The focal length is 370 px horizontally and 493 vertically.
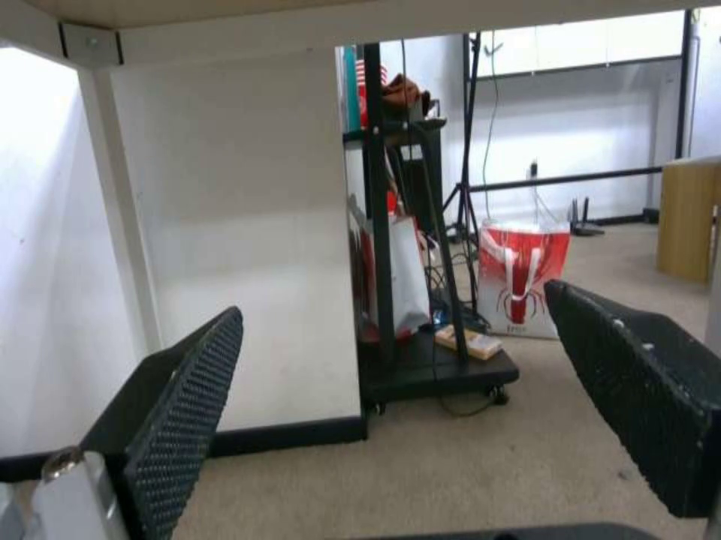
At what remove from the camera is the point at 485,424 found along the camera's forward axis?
0.943 metres

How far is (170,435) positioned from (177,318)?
0.892m

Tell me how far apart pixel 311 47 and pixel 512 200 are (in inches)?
106.33

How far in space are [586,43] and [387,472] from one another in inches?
106.51

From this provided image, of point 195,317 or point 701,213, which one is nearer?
point 195,317

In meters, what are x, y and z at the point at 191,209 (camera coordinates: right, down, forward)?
(-0.389, -0.120, 0.827)

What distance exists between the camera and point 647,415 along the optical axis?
0.078 m

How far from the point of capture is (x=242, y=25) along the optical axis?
2.112ft

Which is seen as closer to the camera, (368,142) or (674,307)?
(368,142)

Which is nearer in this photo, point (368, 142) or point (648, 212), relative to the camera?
point (368, 142)

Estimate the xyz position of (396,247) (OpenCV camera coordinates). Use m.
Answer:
(0.100, -0.071, 1.093)

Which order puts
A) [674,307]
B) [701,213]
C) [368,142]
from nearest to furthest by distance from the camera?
[368,142] < [674,307] < [701,213]

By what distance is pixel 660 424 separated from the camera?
0.074 metres

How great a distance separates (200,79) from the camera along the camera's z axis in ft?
2.547

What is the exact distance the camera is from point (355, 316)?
0.929 metres

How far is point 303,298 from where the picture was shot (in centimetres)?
87.4

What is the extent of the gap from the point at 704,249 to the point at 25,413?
100.38 inches

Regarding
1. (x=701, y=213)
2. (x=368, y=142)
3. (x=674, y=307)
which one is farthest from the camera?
(x=701, y=213)

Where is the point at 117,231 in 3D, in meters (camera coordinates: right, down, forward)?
(-0.487, -0.073, 0.719)

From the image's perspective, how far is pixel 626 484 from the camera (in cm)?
72.1

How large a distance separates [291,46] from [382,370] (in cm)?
67.5

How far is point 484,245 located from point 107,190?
45.69 inches

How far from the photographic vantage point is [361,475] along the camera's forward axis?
81.4cm
